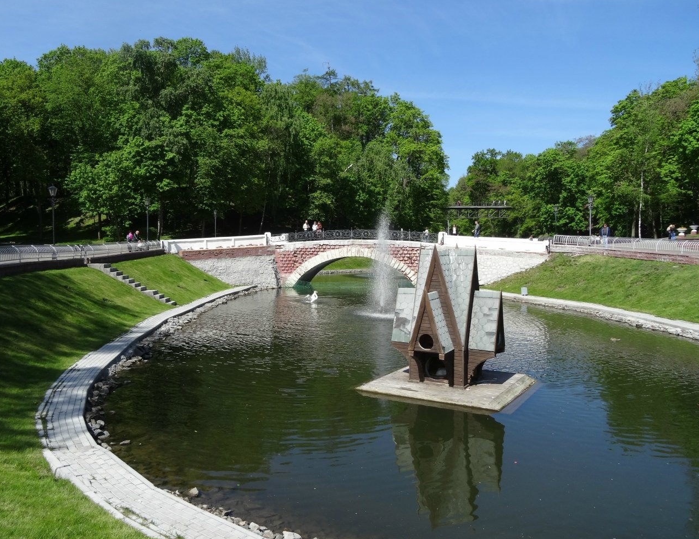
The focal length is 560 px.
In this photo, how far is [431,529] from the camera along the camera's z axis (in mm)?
9712

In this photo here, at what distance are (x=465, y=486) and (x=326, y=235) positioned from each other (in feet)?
125

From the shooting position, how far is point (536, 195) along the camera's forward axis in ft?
223

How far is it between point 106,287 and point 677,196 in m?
50.2

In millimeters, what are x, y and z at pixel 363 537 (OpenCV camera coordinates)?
(233, 4449, 9352)

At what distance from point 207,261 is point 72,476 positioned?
37.0 metres

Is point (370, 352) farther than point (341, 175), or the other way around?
point (341, 175)

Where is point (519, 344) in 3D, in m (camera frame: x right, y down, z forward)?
(7.49, 3.30, 24.91)

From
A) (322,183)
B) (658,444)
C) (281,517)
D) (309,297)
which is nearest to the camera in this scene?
(281,517)

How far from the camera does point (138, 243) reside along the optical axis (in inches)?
1590

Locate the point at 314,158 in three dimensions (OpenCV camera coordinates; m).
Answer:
(-3.77, -12.01, 60.96)

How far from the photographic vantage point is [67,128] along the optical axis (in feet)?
184

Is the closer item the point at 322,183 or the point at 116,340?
the point at 116,340

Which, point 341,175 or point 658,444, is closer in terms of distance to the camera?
point 658,444

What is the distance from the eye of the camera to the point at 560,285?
40.4 m

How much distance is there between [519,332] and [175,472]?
20195 mm

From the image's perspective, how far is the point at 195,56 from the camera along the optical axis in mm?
64170

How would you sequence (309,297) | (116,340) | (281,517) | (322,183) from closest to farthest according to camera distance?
(281,517) < (116,340) < (309,297) < (322,183)

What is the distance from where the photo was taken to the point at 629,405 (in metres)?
16.5

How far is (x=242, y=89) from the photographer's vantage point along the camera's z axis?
61738 mm

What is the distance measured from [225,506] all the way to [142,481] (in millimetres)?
1613

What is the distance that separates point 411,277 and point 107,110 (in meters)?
33.3

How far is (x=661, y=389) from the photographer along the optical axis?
1792 centimetres
